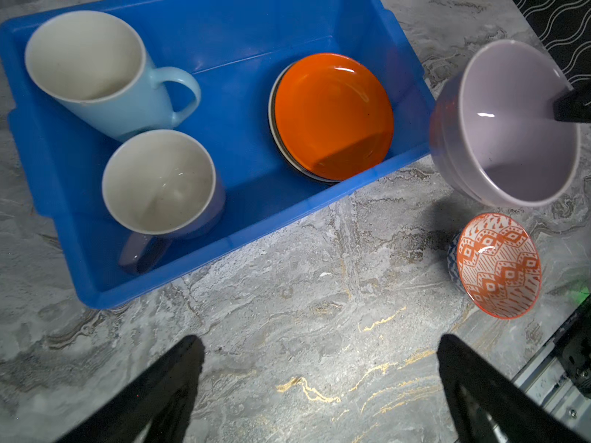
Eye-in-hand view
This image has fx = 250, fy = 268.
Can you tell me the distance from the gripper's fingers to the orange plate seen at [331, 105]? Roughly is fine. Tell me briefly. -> roughly 29 cm
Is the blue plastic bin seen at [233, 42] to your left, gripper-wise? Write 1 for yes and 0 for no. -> 1
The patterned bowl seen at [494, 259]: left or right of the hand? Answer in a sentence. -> That's right.
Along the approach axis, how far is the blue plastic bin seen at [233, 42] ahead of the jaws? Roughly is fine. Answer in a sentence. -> The blue plastic bin seen at [233, 42] is 31 cm ahead.
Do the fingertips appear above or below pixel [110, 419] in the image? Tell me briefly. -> The fingertips appear above pixel [110, 419] in the image.
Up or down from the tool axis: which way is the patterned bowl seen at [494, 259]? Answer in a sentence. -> In the gripper frame, the vertical direction toward the patterned bowl seen at [494, 259] is down.
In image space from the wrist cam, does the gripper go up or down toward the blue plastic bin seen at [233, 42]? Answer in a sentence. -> It has to go up to point at the blue plastic bin seen at [233, 42].
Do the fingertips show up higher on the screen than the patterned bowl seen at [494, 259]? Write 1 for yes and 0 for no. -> 0.
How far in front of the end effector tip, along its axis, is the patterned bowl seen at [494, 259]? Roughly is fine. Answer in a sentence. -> It's 21 cm.
